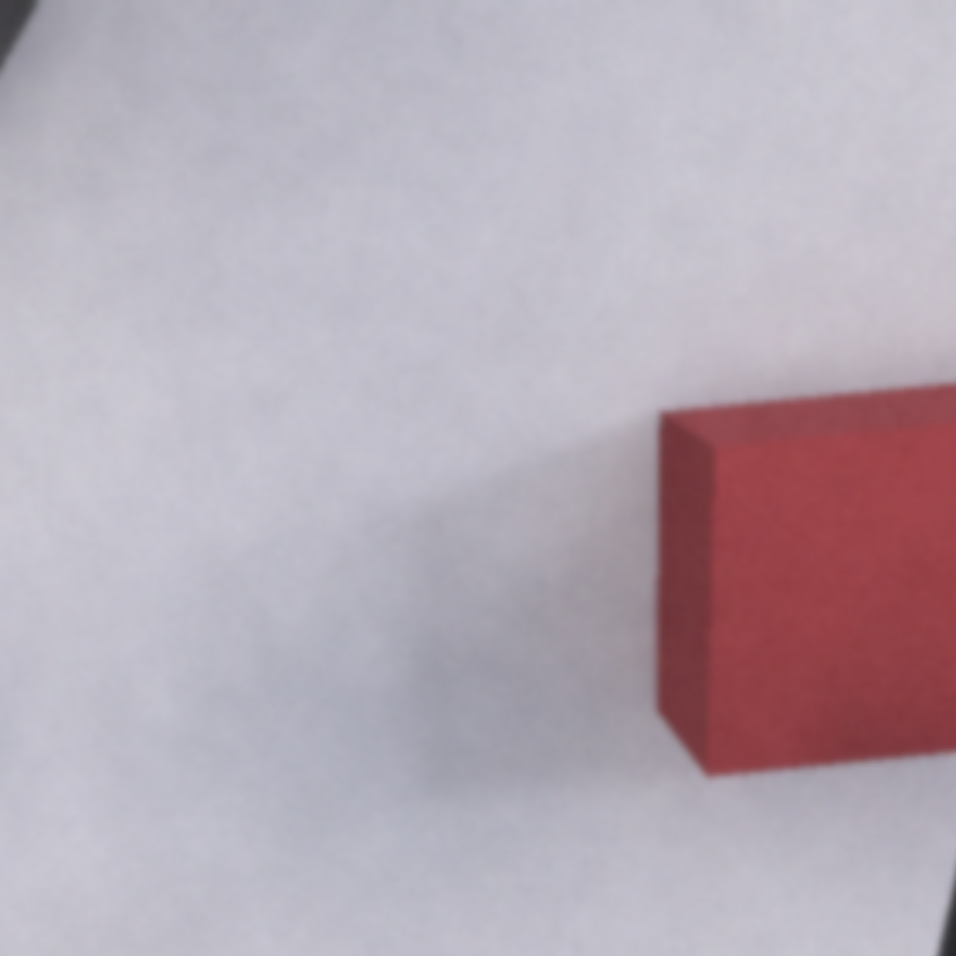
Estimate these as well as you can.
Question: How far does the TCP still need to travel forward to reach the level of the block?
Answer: 2.6 cm

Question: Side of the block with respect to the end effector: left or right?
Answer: right

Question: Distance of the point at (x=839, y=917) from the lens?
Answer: 15.2 cm

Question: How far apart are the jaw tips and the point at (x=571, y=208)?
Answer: 6.9 cm

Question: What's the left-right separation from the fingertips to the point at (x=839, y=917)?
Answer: 5.5 cm to the right

